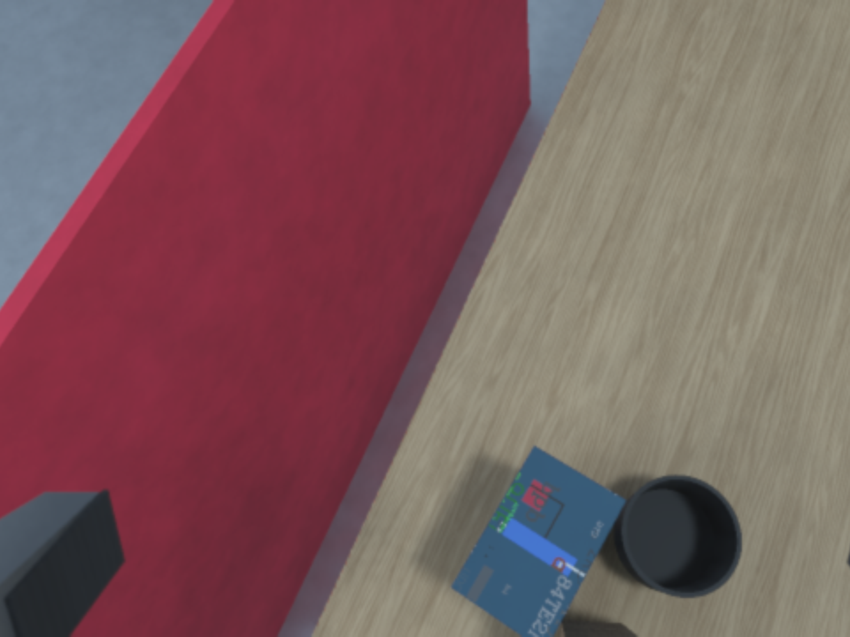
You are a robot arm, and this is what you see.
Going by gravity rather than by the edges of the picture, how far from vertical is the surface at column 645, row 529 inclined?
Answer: ~90°
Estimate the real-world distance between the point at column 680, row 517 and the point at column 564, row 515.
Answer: ~19 centimeters
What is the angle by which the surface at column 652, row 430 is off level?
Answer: ~0°
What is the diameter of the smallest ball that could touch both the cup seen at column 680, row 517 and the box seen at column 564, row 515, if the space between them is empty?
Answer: ~1 centimeter
